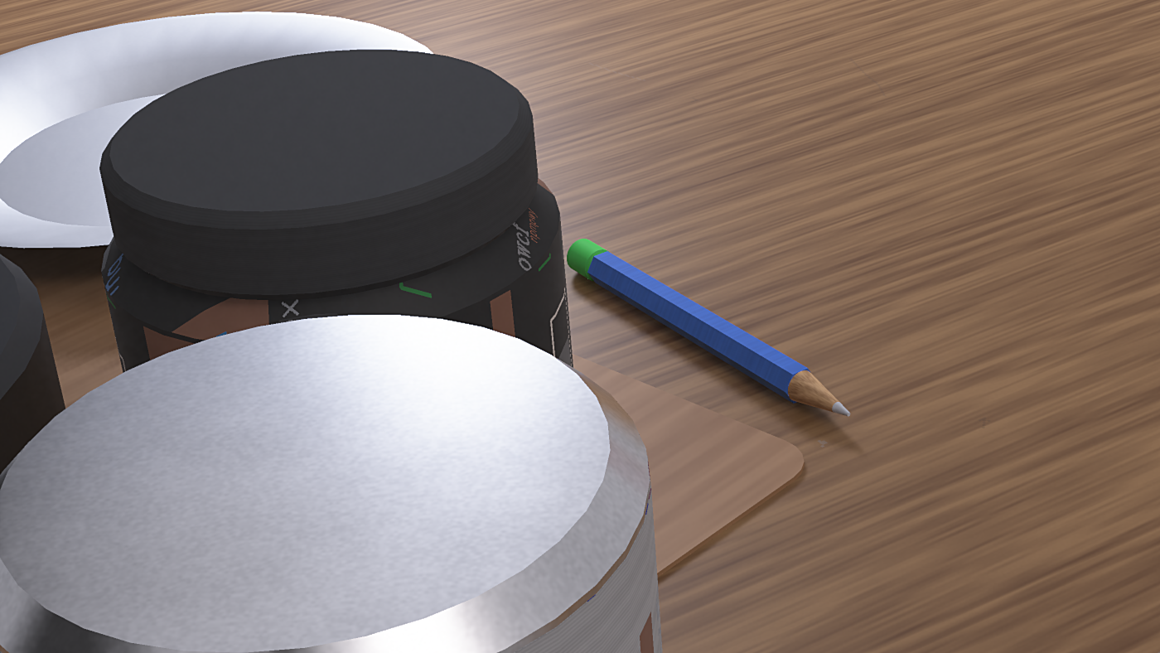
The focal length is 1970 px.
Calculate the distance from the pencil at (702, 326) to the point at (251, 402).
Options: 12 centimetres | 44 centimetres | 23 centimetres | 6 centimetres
23 centimetres
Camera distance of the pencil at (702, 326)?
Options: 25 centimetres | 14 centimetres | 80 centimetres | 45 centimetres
45 centimetres
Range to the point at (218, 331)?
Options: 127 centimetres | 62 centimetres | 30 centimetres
30 centimetres
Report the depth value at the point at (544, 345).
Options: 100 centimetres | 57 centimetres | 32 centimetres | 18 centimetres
32 centimetres
